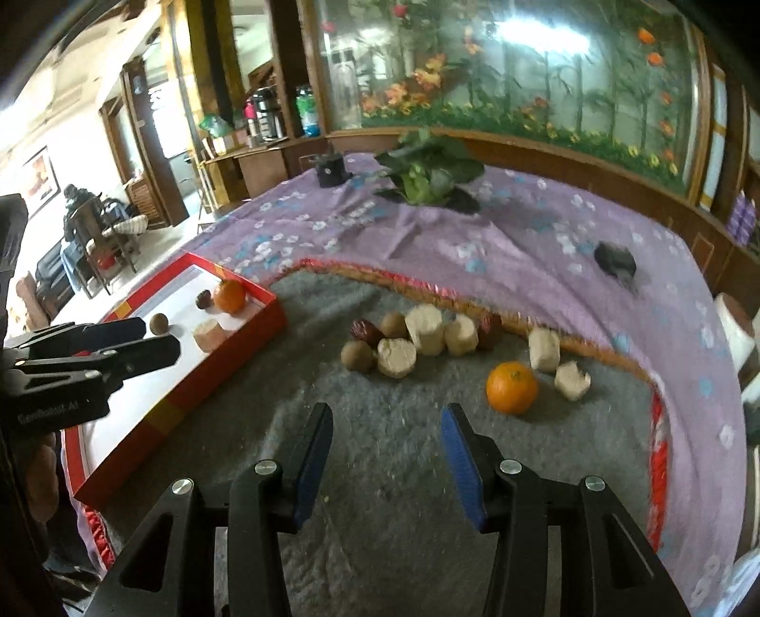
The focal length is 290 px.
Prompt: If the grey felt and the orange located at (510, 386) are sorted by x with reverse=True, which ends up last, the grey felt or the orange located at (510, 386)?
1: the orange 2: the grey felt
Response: 2

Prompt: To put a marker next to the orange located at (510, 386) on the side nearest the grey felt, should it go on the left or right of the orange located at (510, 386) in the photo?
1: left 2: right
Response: 1

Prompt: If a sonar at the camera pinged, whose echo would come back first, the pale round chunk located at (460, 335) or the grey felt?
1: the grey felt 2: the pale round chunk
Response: 1

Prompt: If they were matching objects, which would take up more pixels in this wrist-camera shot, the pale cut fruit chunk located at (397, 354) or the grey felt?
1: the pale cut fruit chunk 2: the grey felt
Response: 2

